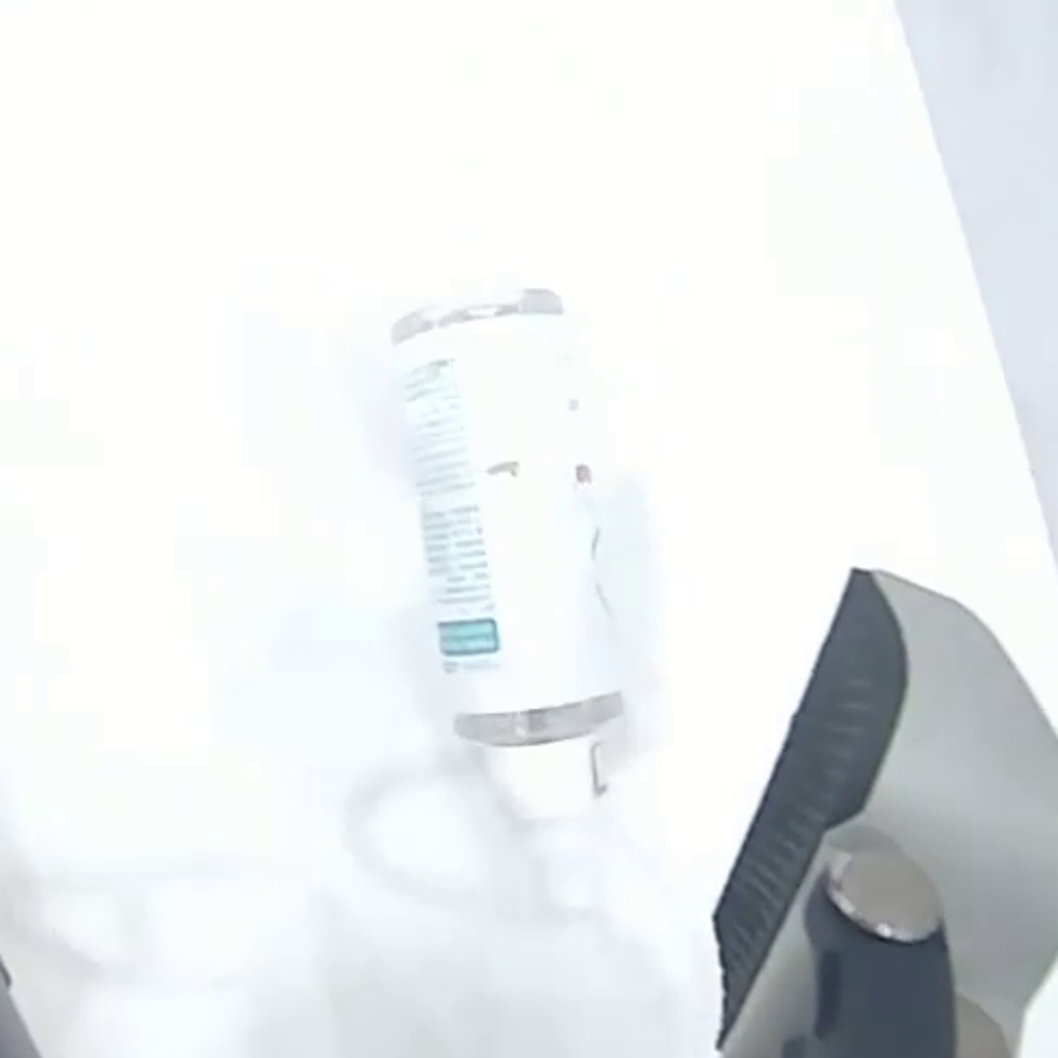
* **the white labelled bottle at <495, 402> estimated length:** 11.2 centimeters
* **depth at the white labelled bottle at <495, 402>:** 21.9 centimeters
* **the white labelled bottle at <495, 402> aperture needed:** 3.6 centimeters
